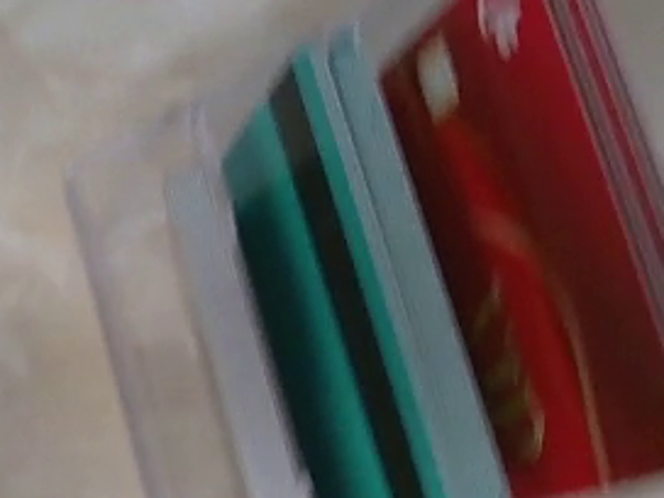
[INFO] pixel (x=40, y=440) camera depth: 24cm
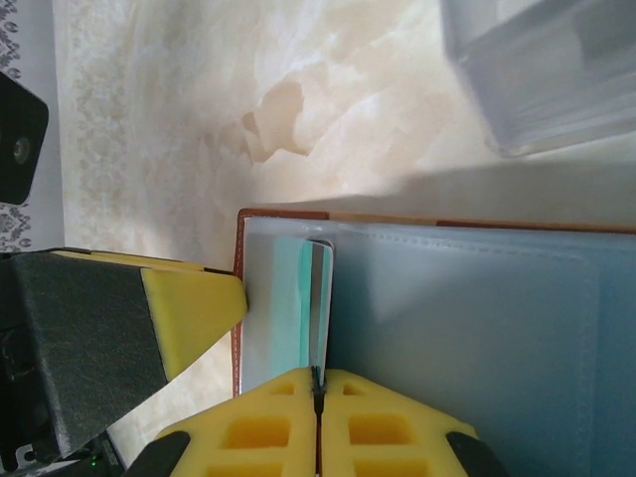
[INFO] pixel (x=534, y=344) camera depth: 7cm
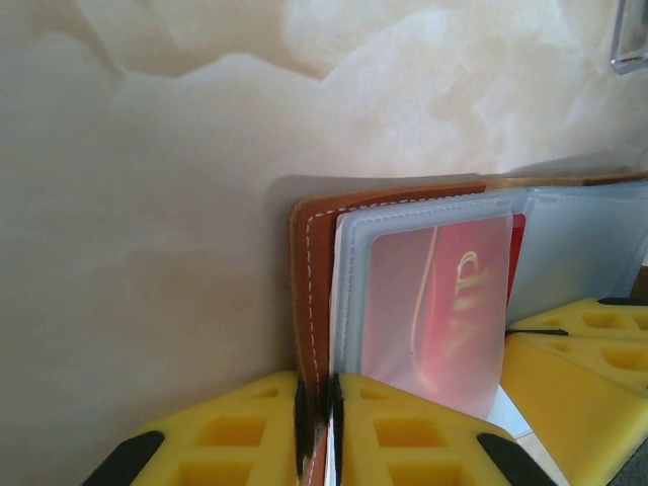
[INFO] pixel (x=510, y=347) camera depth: 12cm
